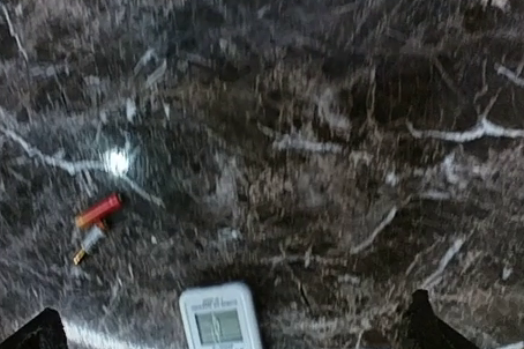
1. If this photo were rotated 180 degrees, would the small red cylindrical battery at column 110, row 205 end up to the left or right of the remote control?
right
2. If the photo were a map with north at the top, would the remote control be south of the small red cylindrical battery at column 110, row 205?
yes
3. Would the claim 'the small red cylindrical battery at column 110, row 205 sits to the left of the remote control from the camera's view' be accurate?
yes
